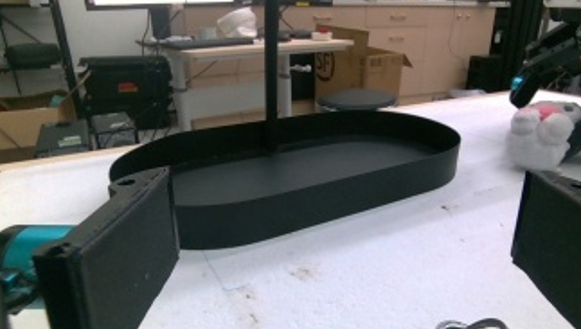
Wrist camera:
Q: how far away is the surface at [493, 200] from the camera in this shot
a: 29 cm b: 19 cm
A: a: 29 cm
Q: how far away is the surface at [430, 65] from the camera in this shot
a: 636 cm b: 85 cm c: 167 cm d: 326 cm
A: d: 326 cm
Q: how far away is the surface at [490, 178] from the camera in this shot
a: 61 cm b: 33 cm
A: b: 33 cm
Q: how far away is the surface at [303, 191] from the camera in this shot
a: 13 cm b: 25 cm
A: b: 25 cm
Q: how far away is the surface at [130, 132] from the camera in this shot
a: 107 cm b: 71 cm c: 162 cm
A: c: 162 cm
